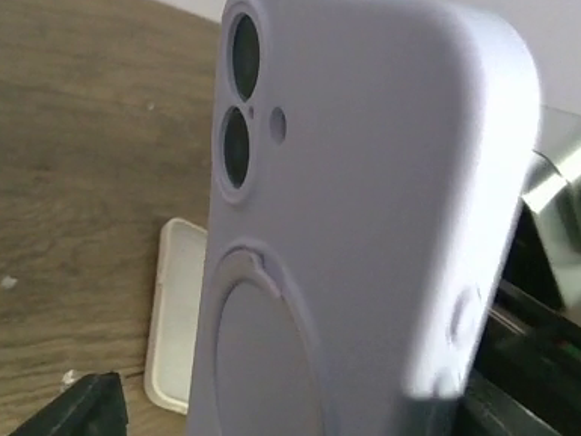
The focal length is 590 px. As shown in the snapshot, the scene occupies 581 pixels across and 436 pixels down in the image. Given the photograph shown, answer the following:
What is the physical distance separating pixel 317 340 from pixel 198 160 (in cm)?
47.4

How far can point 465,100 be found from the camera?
63mm

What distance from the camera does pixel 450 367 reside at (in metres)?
0.075

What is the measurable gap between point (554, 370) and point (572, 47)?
0.619 m

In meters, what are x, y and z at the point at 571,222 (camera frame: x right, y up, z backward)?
(0.056, -0.001, -0.119)

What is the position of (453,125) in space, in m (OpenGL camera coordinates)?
(0.018, 0.010, -0.064)

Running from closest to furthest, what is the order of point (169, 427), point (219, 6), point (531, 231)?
point (531, 231) < point (169, 427) < point (219, 6)

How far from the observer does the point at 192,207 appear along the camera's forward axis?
0.503 meters

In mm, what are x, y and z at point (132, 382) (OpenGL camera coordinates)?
(-99, -103, -372)

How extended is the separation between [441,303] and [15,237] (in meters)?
0.350

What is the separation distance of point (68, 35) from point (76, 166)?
14.8cm

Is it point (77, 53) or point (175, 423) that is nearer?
point (175, 423)

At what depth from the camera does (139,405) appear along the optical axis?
0.367 meters

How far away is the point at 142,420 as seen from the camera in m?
0.362

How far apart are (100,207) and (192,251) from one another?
0.268 feet

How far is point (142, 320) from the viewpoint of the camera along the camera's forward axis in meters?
0.403

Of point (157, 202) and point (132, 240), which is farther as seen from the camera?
point (157, 202)

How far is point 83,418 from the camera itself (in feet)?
0.270

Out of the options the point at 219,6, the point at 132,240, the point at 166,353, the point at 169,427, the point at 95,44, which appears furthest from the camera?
the point at 219,6

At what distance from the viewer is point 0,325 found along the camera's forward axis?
1.079 feet

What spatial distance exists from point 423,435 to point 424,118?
41mm

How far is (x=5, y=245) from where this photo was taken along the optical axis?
357mm

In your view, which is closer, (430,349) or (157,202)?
(430,349)
